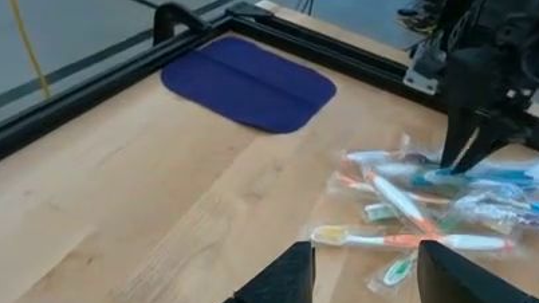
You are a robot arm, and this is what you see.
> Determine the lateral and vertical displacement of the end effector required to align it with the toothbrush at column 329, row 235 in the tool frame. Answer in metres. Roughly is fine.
Left: 0.01 meters; down: 0.12 meters.
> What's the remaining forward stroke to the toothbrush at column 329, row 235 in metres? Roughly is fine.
0.25 meters.
